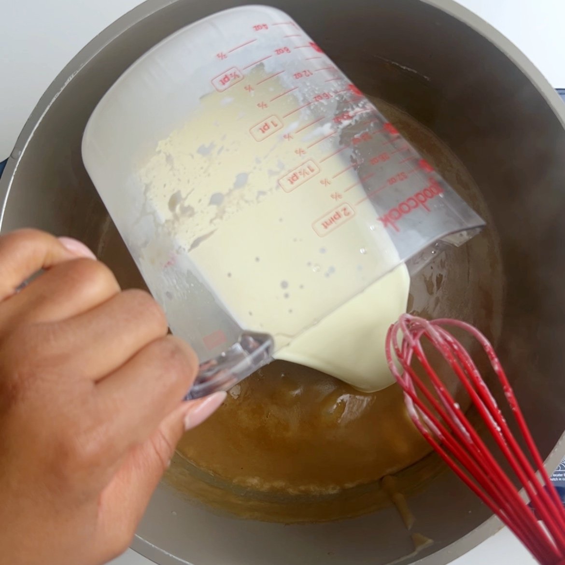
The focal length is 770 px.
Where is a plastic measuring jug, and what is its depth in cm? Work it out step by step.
Position in the image: (258, 186)
Edge pixels: (133, 65), (373, 345)
Apparent size = √((373 - 133)² + (345 - 65)²) = 369 px
Real size ≈ 15.0 cm
Depth = focal length × real size / apparent size = 770 × 15.0 / 369 = 31.3 cm
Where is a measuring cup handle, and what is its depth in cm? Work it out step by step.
Position in the image: (232, 364)
Edge pixels: (185, 398), (272, 338)
Apparent size = √((272 - 185)² + (398 - 338)²) = 106 px
Real size ≈ 4.0 cm
Depth = focal length × real size / apparent size = 770 × 4.0 / 106 = 29.1 cm
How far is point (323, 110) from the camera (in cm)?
31.9
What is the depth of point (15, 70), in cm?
40.1
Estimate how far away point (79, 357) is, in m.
0.239
